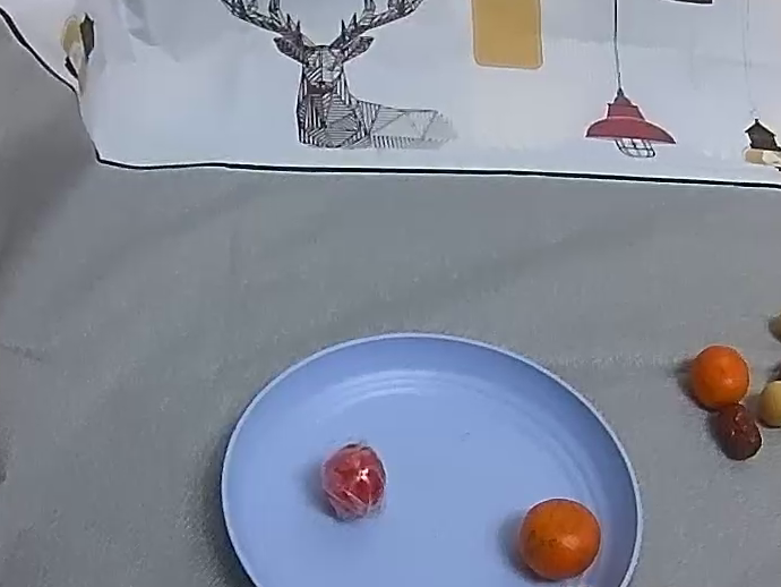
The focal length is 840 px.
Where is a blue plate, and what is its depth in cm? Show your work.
Position in the image: (422, 586)
Opposite edges: (222, 477), (639, 537)
Size in the image = √((639 − 222)² + (537 − 477)²) = 421 px
True size ≈ 19.6 cm
Distance = focal length × true size ÷ size in the image = 840 × 19.6 ÷ 421 = 39.1 cm
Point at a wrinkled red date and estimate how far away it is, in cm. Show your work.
Position in the image: (353, 479)
Opposite edges: (353, 443), (353, 518)
Size in the image = 518 − 443 = 75 px
True size ≈ 3.4 cm
Distance = focal length × true size ÷ size in the image = 840 × 3.4 ÷ 75 = 38.1 cm
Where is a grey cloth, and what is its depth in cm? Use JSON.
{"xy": [58, 331], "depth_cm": 46.1}
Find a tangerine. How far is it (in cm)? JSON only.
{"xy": [561, 535], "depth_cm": 35.3}
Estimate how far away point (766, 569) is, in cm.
36.2
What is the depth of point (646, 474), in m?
0.407
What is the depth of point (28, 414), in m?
0.426
